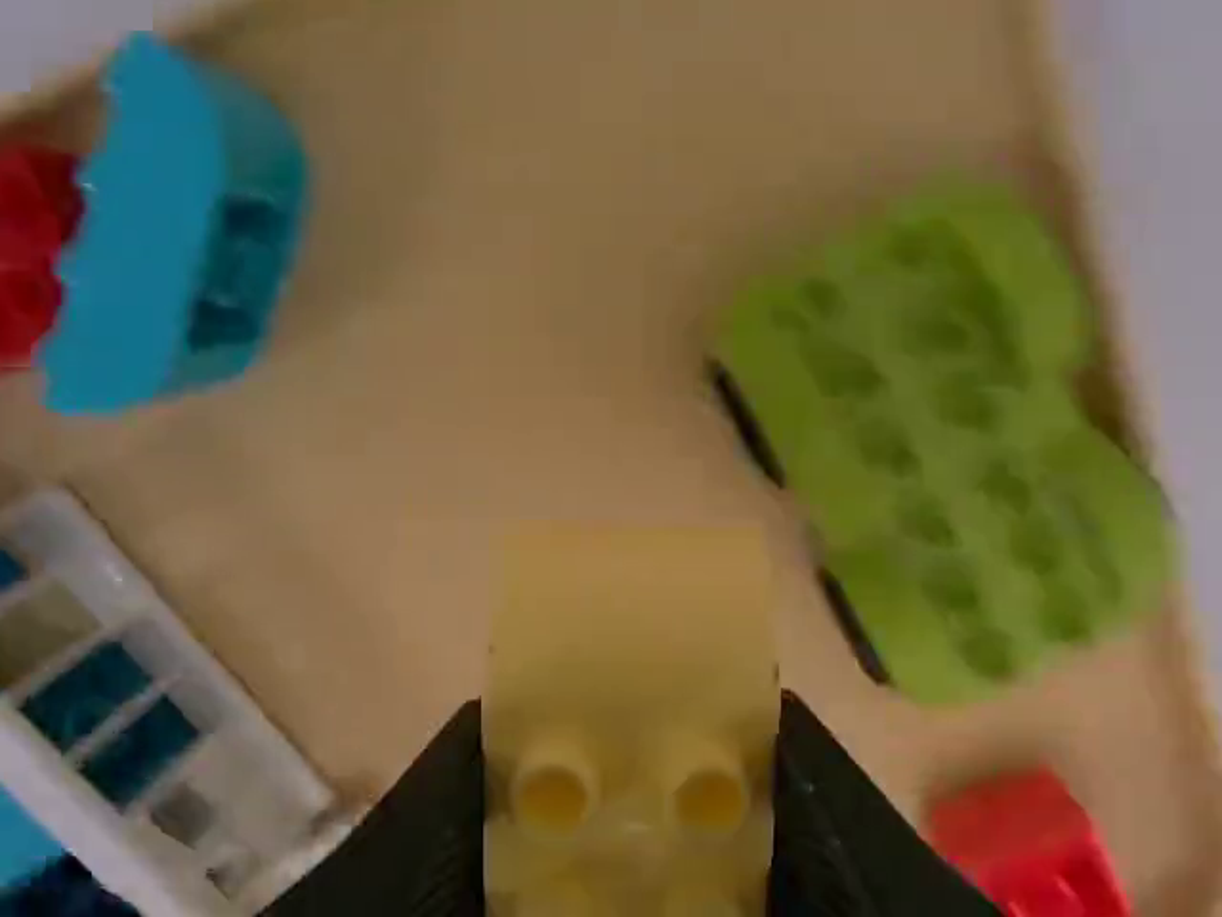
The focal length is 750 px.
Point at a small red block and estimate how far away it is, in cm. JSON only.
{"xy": [1030, 841], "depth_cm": 16.3}
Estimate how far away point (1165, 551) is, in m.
0.138
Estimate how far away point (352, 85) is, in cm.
14.4
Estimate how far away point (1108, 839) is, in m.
0.179
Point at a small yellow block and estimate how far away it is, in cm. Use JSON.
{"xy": [632, 652], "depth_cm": 8.1}
